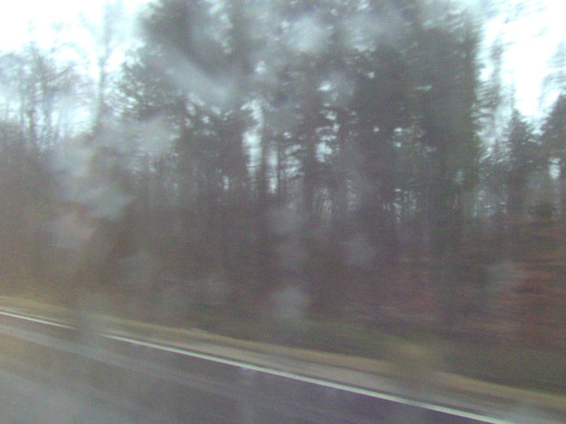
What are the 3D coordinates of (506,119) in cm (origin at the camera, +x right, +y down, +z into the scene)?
(626, -251, 1472)

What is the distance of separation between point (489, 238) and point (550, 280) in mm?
3683

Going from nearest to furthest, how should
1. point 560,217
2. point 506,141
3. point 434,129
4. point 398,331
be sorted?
point 506,141, point 560,217, point 398,331, point 434,129

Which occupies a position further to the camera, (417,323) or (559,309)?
(417,323)

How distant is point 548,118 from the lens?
15935 millimetres

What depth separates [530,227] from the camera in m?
16.8

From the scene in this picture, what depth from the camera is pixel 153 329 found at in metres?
16.8

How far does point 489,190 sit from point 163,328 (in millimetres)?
10616

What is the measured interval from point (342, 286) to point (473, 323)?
11.8m

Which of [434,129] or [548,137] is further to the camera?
[434,129]

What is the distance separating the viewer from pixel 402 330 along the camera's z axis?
1926cm

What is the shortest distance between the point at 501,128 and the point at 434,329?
10.9m

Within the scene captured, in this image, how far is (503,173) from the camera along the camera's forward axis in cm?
1479

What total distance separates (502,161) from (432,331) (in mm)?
9321

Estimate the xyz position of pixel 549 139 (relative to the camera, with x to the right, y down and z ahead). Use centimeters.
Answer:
(818, -218, 1597)

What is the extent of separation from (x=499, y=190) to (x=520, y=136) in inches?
799

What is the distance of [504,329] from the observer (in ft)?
72.7

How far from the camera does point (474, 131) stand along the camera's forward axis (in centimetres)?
2655

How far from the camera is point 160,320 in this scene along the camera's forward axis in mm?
18260

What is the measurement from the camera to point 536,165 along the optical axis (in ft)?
54.0

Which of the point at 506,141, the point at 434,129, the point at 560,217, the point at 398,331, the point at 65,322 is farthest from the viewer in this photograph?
the point at 434,129

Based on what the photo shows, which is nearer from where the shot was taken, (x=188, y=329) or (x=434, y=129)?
(x=188, y=329)

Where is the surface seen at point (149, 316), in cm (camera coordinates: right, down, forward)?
(-456, 353, 1871)
